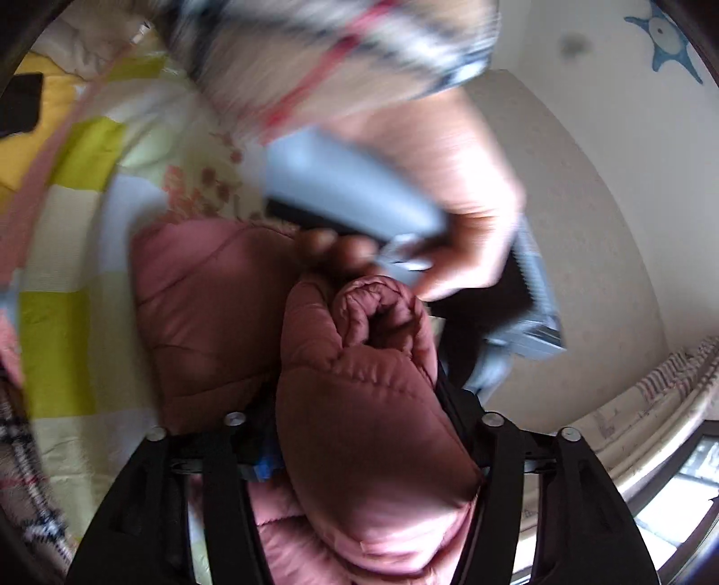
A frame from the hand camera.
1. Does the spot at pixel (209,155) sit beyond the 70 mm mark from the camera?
yes
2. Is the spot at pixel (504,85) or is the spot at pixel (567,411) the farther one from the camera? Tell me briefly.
That's the spot at pixel (504,85).
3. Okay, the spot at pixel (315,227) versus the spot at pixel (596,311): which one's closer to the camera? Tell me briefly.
Looks like the spot at pixel (315,227).
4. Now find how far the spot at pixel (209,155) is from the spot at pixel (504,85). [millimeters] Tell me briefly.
Straight line: 2462 mm.
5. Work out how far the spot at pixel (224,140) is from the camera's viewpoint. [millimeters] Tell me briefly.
About 186 mm from the camera.
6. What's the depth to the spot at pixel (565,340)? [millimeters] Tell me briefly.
The spot at pixel (565,340) sits about 1174 mm away.
